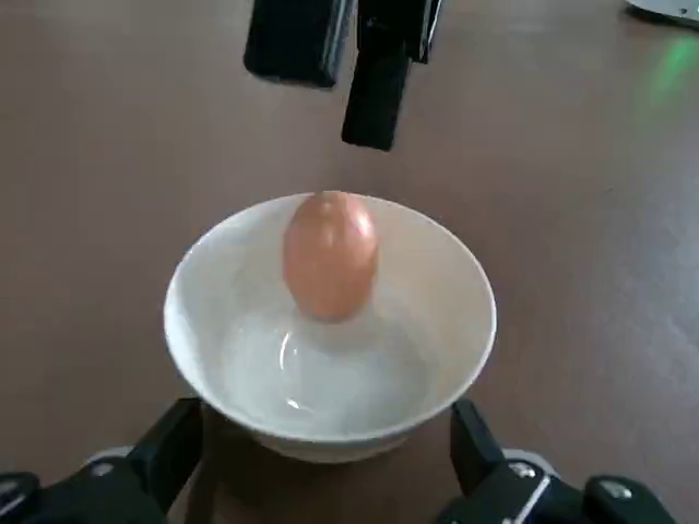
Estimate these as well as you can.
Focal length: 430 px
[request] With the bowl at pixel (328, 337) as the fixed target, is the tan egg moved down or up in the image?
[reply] Down.
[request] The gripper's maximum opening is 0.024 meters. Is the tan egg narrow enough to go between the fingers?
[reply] No.
